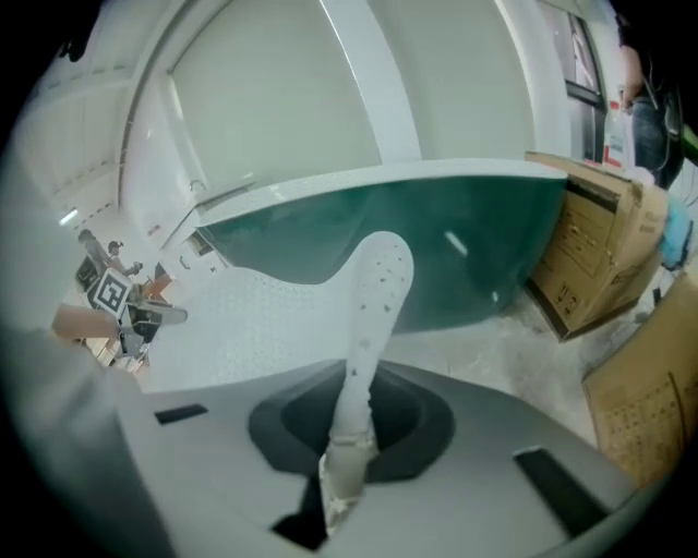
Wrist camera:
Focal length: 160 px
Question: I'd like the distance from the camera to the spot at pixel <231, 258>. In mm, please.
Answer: 403 mm.

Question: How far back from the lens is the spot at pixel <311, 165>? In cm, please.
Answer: 96.3 cm.

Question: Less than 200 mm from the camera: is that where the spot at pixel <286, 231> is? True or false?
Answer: False.

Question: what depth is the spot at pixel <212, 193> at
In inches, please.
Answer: 25.7 in.

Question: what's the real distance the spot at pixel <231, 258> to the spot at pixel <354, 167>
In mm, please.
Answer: 898 mm.

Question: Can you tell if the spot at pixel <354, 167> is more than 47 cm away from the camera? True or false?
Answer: True.

